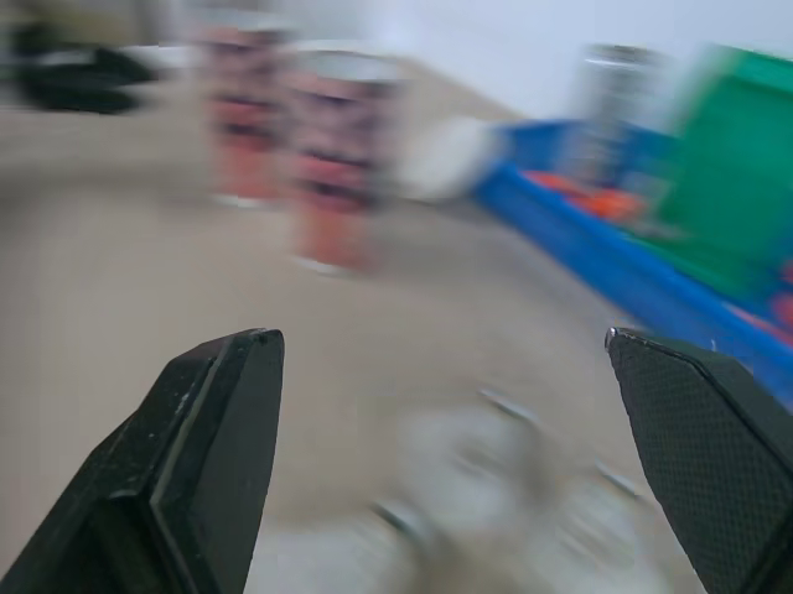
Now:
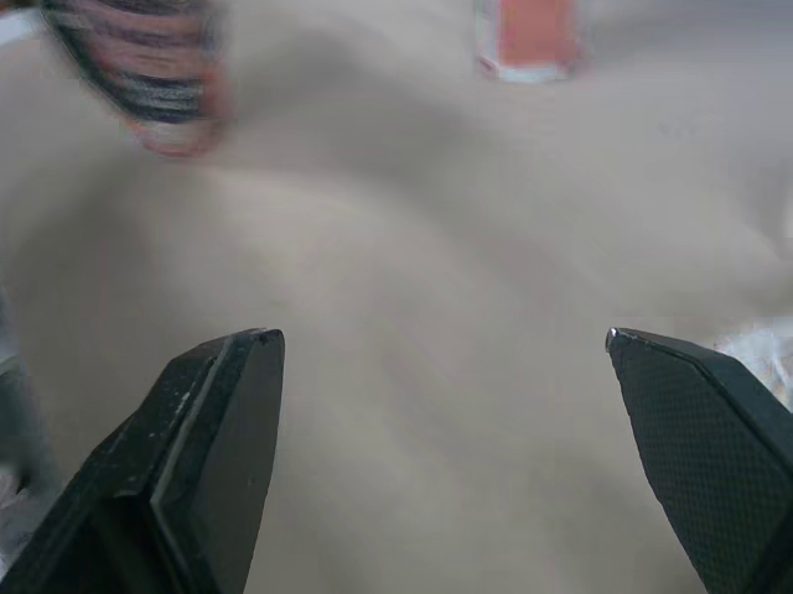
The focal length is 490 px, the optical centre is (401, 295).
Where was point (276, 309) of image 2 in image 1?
[29, 423]
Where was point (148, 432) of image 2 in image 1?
on the gripper
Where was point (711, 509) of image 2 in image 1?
on the gripper
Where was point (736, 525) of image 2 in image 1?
on the gripper
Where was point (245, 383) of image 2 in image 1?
on the gripper
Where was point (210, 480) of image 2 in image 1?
on the gripper
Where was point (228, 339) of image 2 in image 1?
on the gripper
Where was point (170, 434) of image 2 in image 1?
on the gripper
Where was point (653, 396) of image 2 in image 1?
on the gripper
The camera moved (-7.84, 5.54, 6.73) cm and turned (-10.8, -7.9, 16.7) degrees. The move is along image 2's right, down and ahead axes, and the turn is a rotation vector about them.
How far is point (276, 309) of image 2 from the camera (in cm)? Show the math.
In image 1: (29, 423)
Lens distortion: small
Corrected for the turn = (29, 423) rotated by (10.8, 7.9, -16.7) degrees = (171, 402)
Shift in x = 171 − 276 = -105 px
Pixels from centre = 171 − 401 = -230 px
Depth = (focal length × move right − pixels from centre × move ahead) / shift = (490 × (-7.84) − (-230) × 6.73) / (-105) = (-3841.6 − (-1547.9)) / (-105) = -2293.7 / (-105) = 21.8 cm
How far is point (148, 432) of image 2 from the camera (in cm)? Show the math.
In image 1: it moves with the camera, so can't triangulate
Depth ≈ 6.0 cm
